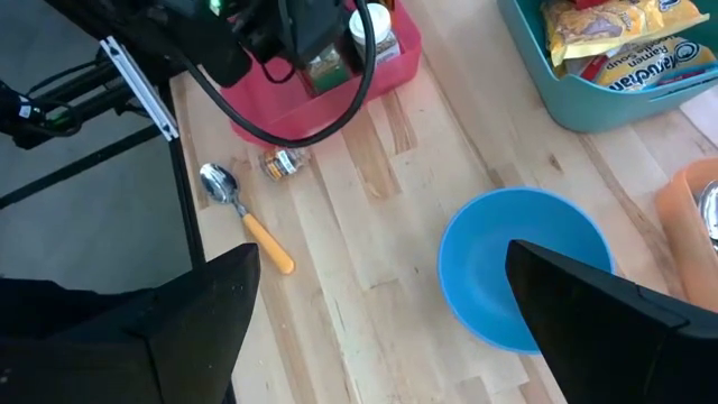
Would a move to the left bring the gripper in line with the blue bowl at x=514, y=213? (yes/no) no
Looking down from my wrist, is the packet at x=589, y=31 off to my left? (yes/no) no
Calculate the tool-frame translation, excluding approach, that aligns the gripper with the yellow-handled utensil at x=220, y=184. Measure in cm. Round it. left by 19 cm, down by 10 cm
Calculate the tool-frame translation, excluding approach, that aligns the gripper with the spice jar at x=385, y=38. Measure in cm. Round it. right by 2 cm, up by 8 cm
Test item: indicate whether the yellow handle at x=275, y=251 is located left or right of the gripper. left
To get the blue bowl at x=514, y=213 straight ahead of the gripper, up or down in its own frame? down
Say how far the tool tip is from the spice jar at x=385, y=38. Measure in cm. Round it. 35 cm
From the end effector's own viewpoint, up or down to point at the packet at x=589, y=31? up
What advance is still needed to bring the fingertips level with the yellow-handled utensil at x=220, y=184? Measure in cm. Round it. 37 cm
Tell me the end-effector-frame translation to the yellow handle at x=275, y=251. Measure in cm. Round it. left by 11 cm, down by 17 cm, forward by 31 cm
